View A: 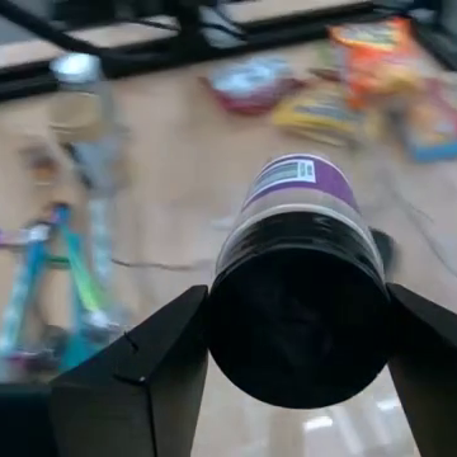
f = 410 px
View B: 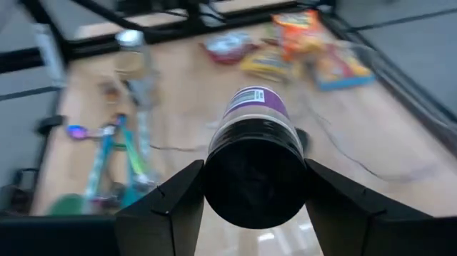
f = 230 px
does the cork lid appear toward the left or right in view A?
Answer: left
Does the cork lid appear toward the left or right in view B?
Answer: left
